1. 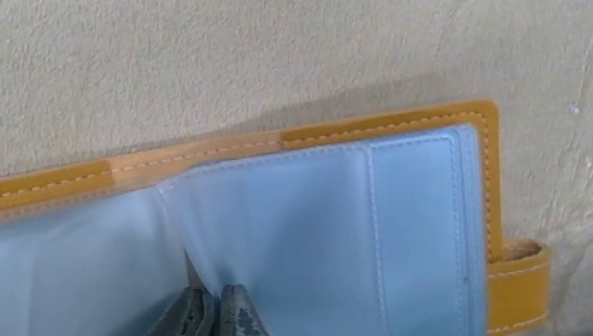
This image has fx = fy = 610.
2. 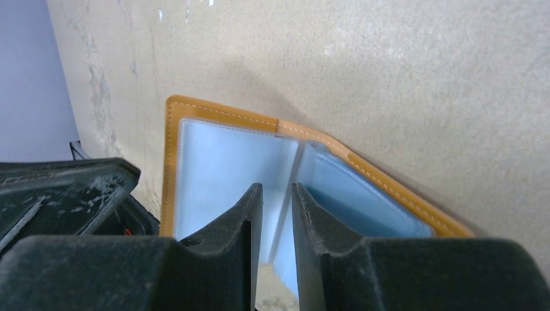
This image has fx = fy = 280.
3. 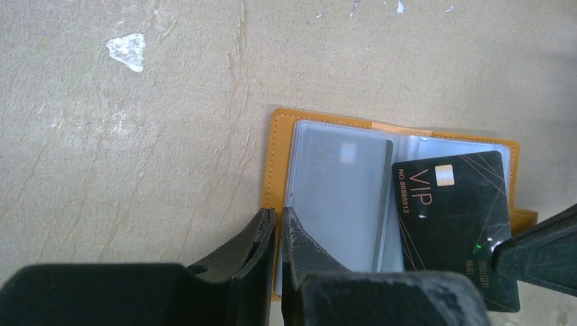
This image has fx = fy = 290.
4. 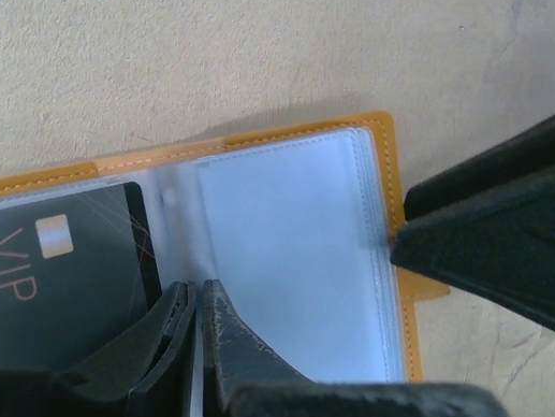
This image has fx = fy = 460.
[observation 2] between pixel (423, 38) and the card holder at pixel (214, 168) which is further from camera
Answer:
The card holder at pixel (214, 168).
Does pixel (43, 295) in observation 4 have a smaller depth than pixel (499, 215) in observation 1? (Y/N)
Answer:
Y.
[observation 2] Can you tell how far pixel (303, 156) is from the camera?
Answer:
Roughly 145 millimetres.
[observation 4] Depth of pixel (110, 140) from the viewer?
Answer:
Roughly 138 millimetres.
